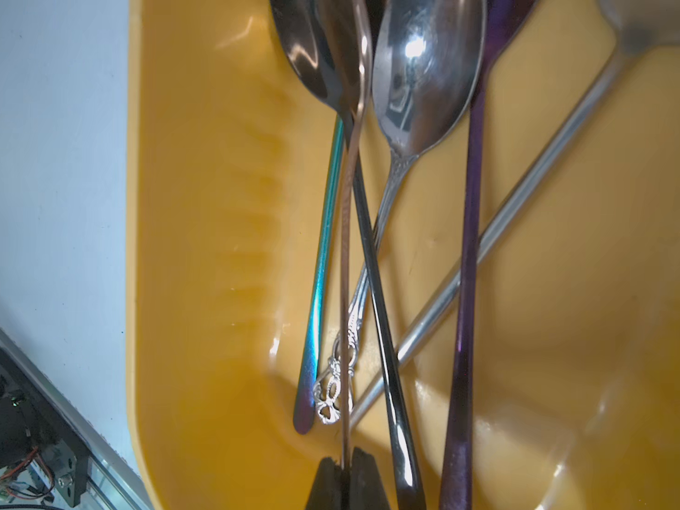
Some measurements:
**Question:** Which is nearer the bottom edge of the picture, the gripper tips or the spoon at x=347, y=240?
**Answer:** the gripper tips

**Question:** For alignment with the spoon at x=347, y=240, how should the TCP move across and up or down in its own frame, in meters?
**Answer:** right by 0.006 meters, up by 0.047 meters

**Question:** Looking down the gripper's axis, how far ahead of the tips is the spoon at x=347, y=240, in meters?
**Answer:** approximately 0.059 meters

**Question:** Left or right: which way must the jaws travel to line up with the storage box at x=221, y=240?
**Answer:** left

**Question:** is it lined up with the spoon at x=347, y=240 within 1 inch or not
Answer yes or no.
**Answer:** no

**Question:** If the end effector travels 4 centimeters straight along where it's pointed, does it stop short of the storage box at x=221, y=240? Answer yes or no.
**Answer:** yes

